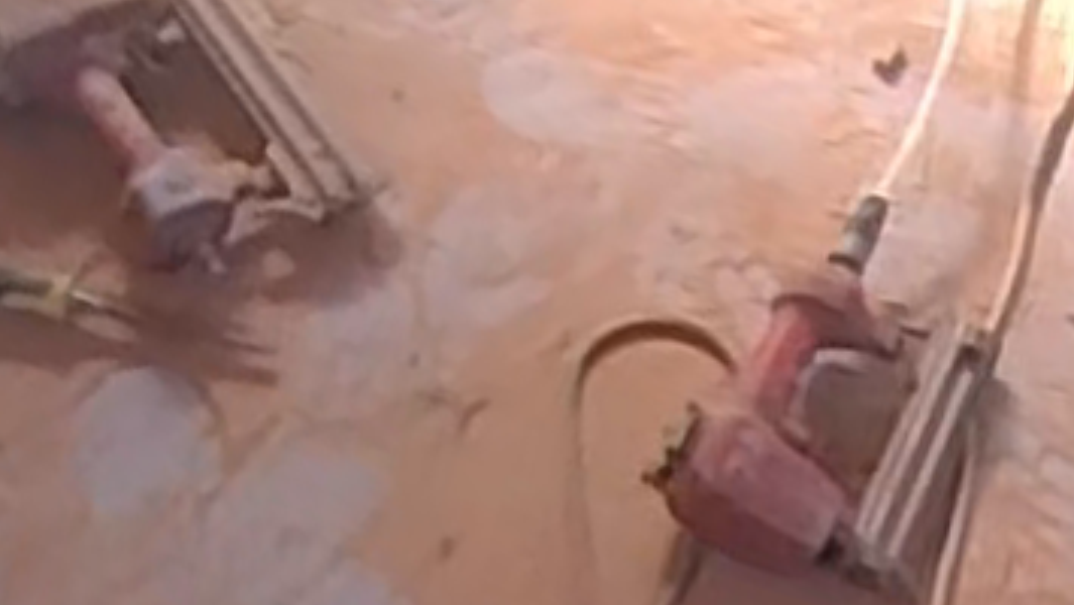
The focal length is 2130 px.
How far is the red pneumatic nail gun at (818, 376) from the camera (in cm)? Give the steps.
Edge pixels: (888, 208), (667, 514)
Physical span ≈ 24.0 cm
Span in the image = √((888 − 667)² + (514 − 208)²) = 377 px
Depth = focal length × physical span / span in the image = 2130 × 24.0 / 377 = 135.6 cm
